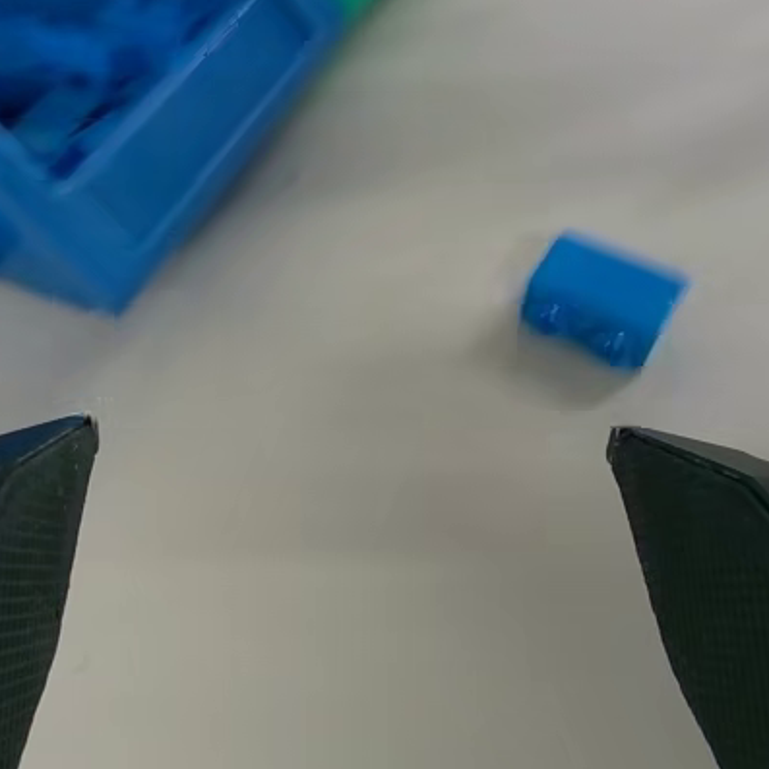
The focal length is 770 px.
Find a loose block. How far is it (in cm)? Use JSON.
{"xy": [605, 297], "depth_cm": 17.7}
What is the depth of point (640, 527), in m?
0.095
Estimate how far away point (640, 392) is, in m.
0.177
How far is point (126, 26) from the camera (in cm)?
23.7
